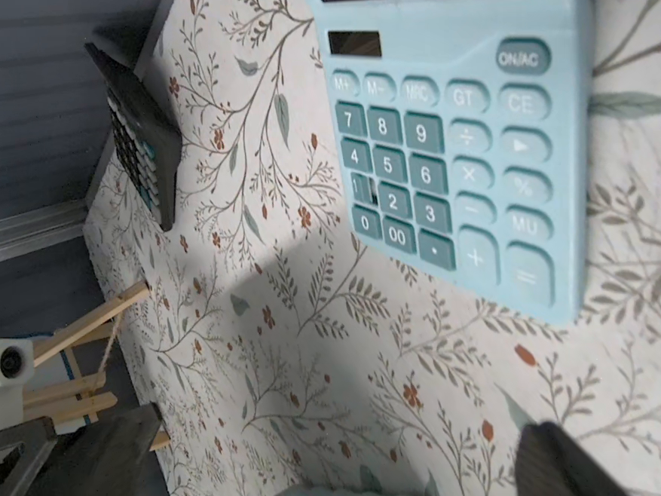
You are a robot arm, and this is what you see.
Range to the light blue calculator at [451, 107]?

184 mm

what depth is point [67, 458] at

93 mm

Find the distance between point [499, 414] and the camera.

250 mm

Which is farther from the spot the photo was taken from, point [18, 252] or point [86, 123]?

point [18, 252]

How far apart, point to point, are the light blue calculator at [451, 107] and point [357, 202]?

85 mm

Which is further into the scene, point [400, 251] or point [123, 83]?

point [123, 83]

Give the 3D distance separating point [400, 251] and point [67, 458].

176 mm

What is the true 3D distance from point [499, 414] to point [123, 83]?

353 mm

